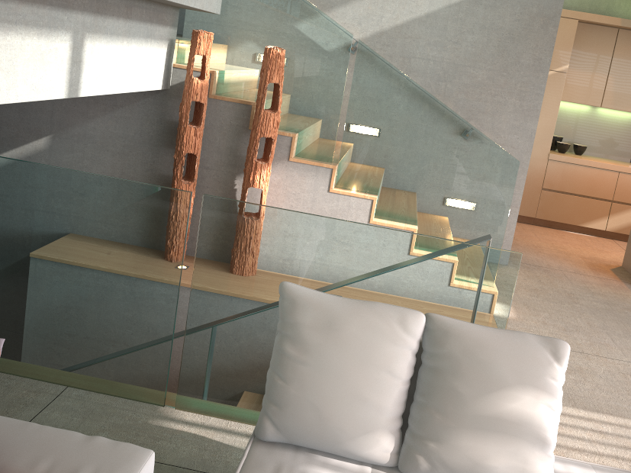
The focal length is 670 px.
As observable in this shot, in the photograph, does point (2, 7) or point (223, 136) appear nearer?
point (2, 7)

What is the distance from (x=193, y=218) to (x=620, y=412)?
3.07 metres

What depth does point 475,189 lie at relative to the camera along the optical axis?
15.6 ft

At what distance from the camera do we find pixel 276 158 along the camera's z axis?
4.82 metres

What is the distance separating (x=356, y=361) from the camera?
7.03 feet

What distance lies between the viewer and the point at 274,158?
4.83 m

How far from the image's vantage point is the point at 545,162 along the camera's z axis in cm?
790

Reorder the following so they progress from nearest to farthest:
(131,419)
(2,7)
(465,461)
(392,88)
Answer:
(465,461) → (2,7) → (131,419) → (392,88)

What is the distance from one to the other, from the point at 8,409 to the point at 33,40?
62.2 inches

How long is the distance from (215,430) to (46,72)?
1.81 meters

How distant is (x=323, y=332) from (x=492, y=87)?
4.30 m

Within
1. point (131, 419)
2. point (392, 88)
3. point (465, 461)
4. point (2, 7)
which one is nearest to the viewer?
point (465, 461)

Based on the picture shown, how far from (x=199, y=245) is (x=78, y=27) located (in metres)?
1.37

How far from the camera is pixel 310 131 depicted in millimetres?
4828

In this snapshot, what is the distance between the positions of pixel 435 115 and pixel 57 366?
2900 millimetres

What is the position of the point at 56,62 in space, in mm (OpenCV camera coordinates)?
(-1242, -835, 3216)

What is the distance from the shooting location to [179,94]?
481cm

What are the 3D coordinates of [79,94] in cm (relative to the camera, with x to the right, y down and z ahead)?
(-123, -74, 352)

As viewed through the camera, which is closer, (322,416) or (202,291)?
(322,416)

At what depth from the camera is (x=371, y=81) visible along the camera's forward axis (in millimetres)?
4677

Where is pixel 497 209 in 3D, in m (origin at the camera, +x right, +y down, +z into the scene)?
(1.30, -0.19, 4.78)

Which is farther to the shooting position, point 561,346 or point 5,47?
point 5,47

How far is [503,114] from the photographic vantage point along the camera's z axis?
231 inches
